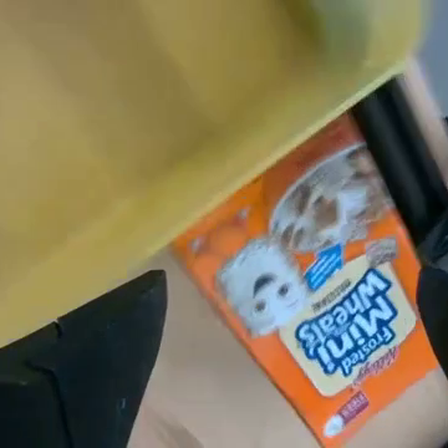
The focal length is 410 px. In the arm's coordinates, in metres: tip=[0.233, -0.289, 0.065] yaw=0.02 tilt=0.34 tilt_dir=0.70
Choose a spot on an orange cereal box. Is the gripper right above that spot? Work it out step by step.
Orange cereal box: pixel (298, 255)
Spot straight below the gripper: (272, 265)
Error right in the picture: about 0.009 m
Error up in the picture: about 0.004 m
Picture right, in the arm's axes = (cos(yaw), sin(yaw)) = (cos(0.02), sin(0.02)) = (1.000, 0.020)
Picture up, in the arm's axes = (-sin(yaw), cos(yaw)) = (-0.020, 1.000)
Move = error right * picture right + error up * picture up = 0.009 * (1.000, 0.020) + 0.004 * (-0.020, 1.000) = (0.009, 0.004) m
New position = tip + move = (0.233, -0.289) + (0.009, 0.004) = (0.242, -0.285) m
Distance to move = sqrt(0.009^2 + 0.004^2) = 0.010 m
Lined up (within 0.02 m)? 0.010 < 0.02, so yes
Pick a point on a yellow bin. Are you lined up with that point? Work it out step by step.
Yellow bin: pixel (76, 118)
Spot straight below the gripper: (272, 265)
Error right in the picture: about -0.064 m
Error up in the picture: about 0.051 m
Picture right, in the arm's axes = (cos(yaw), sin(yaw)) = (cos(0.02), sin(0.02)) = (1.000, 0.020)
Picture up, in the arm's axes = (-sin(yaw), cos(yaw)) = (-0.020, 1.000)
Move = error right * picture right + error up * picture up = -0.064 * (1.000, 0.020) + 0.051 * (-0.020, 1.000) = (-0.065, 0.050) m
New position = tip + move = (0.233, -0.289) + (-0.065, 0.050) = (0.168, -0.239) m
Distance to move = sqrt((-0.065)^2 + 0.050^2) = 0.082 m
Lined up (within 0.02 m)? 0.082 >= 0.02, so no
